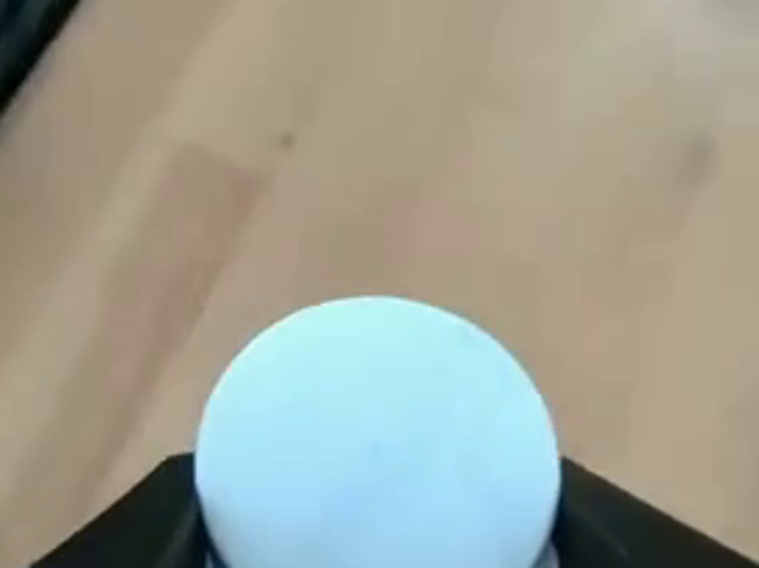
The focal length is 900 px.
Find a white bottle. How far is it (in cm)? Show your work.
Location: (376, 500)
Endpoints: (206, 515), (559, 496)
Size in the image = sqrt((559 - 206)^2 + (515 - 496)^2) = 354 px
Actual size: about 3.6 cm
Distance = focal length * actual size / size in the image = 900 * 3.6 / 354 = 9.2 cm
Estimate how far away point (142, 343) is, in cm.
28.4
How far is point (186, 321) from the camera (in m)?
0.288
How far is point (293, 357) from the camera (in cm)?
9.9
